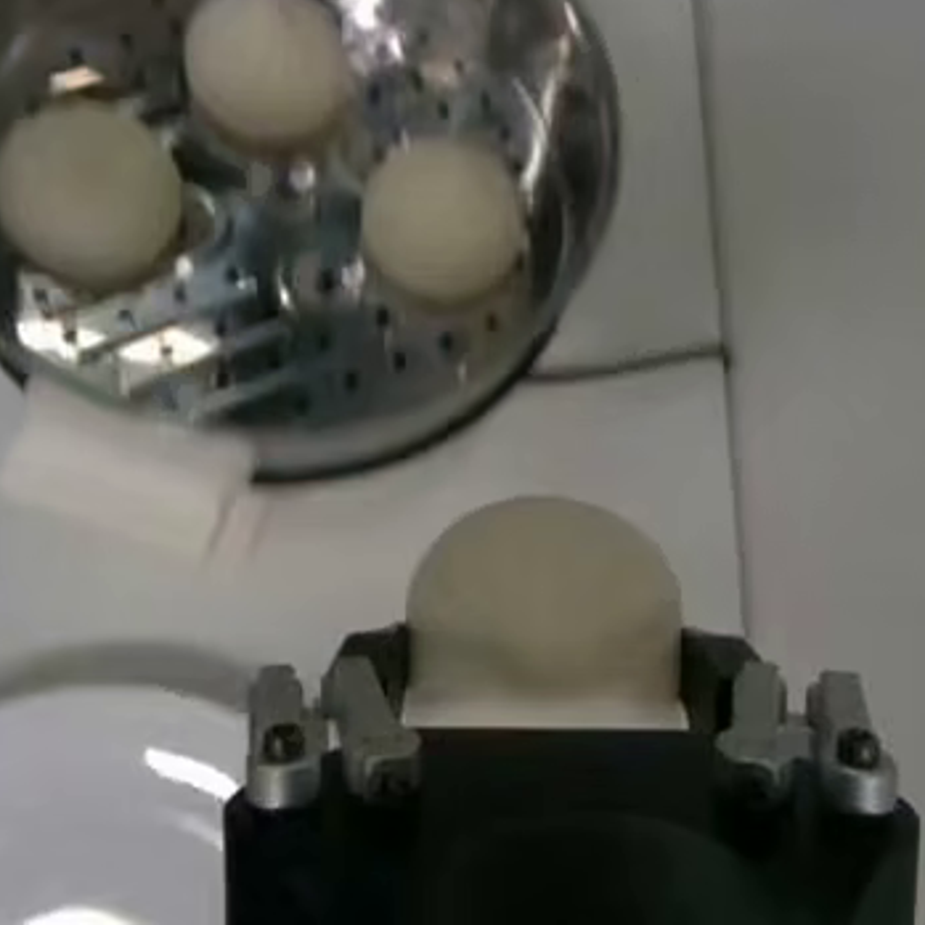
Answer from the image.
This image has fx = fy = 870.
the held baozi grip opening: 7 centimetres.
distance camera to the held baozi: 22 centimetres.
